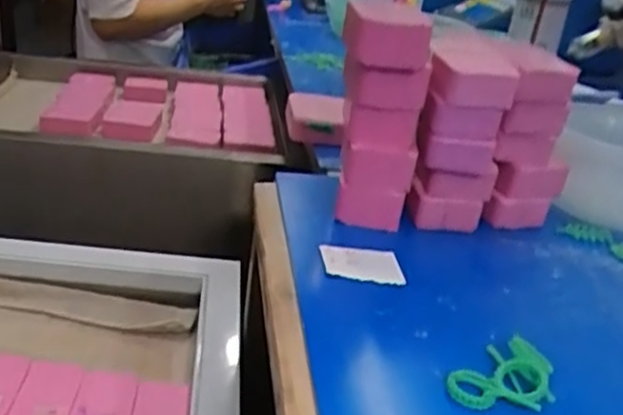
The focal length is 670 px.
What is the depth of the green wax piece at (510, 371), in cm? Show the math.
Opposite edges: (449, 373), (552, 373)
True size ≈ 5.0 cm
Size in pixels = 552 - 449 = 103 px
Distance = focal length * true size / size in pixels = 670 * 5.0 / 103 = 32.5 cm
